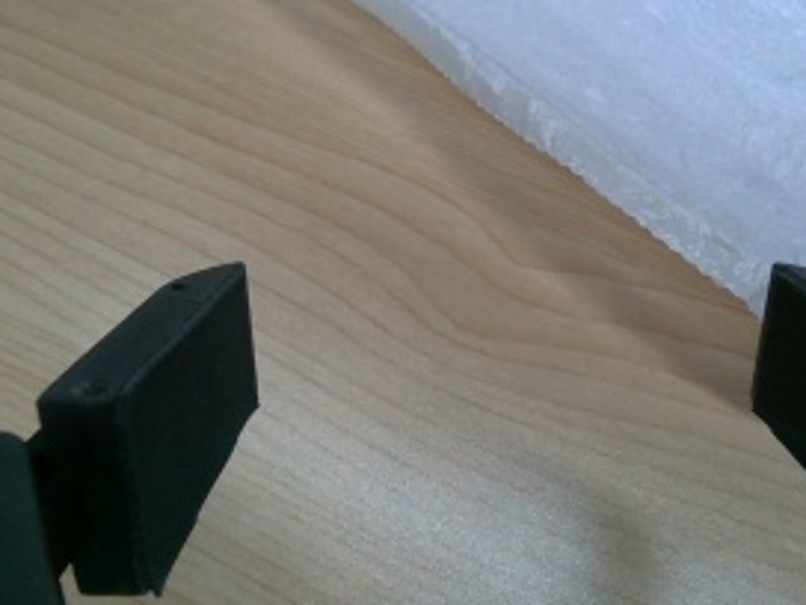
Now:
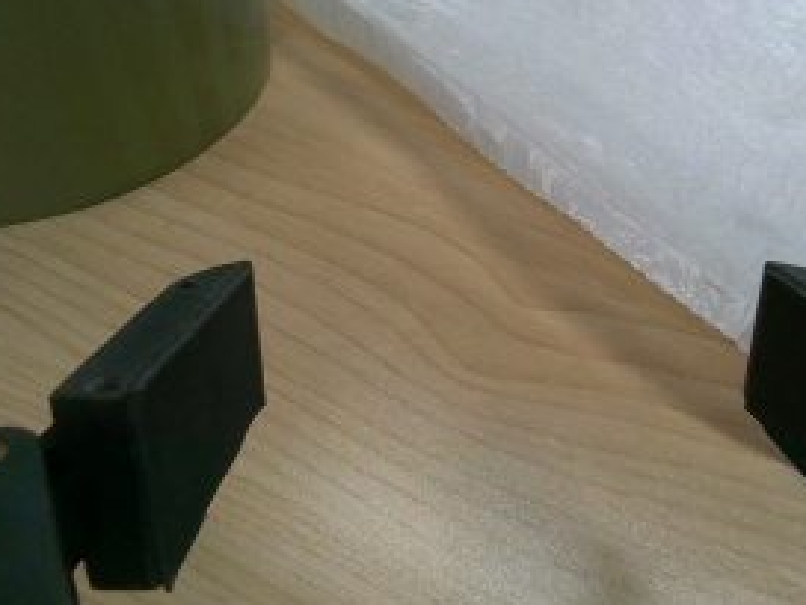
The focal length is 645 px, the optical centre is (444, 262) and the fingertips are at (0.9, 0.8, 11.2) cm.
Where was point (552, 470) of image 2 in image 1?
[547, 434]
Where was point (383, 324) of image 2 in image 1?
[371, 281]
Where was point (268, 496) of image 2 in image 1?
[247, 458]
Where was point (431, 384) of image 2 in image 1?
[420, 343]
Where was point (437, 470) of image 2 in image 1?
[425, 432]
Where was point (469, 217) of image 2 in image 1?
[463, 173]
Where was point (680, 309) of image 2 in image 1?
[685, 270]
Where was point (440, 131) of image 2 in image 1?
[432, 82]
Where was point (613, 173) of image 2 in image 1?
[617, 126]
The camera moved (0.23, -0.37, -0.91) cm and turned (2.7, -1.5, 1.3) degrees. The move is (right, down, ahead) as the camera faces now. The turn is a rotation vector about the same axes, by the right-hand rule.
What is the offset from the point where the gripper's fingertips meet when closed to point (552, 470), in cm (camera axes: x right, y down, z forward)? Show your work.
In image 1: (547, 434)
Lens distortion: small
Without the rotation = (547, 434) rotated by (-2.7, 1.5, -1.3) degrees = (570, 465)
Shift in x = 570 − 552 = 18 px
Pixels from centre = 570 − 444 = 126 px
Depth = (focal length × move right − pixels from centre × move ahead) ÷ shift = (645 × 0.23 − 126 × (-0.91)) ÷ 18 = (148.35 − (-114.66)) ÷ 18 = 263.01 ÷ 18 = 14.6 cm
Right of the camera = (x − centre x) × depth ÷ focal length = (552 − 444) × 14.6 ÷ 645 = 2.4 cm
Down from the camera = (y − centre y) × depth ÷ focal length = (470 − 262) × 14.6 ÷ 645 = 4.7 cm
Offset = (right, down, depth) − fingertips = (2.4, 4.7, 14.6) − (0.9, 0.8, 11.2) = (1.5, 3.9, 3.4) cm
Between the fingers? no
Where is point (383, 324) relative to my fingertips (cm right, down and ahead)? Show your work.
In image 1: (371, 281)
Lens distortion: small
Without the rotation = (371, 281) rotated by (-2.7, 1.5, -1.3) degrees = (389, 313)
Shift in y = 313 − 324 = -11 px
Pixels from centre = 313 − 262 = 51 px
Depth = (focal length × move down − pixels from centre × move ahead) ÷ shift = (645 × (-0.37) − 51 × (-0.91)) ÷ (-11) = (-238.65 − (-46.41)) ÷ (-11) = -192.24 ÷ (-11) = 17.5 cm
Right of the camera = (x − centre x) × depth ÷ focal length = (383 − 444) × 17.5 ÷ 645 = -1.7 cm
Down from the camera = (y − centre y) × depth ÷ focal length = (324 − 262) × 17.5 ÷ 645 = 1.7 cm
Offset = (right, down, depth) − fingertips = (-1.7, 1.7, 17.5) − (0.9, 0.8, 11.2) = (-2.6, 0.9, 6.3) cm
Between the fingers? no
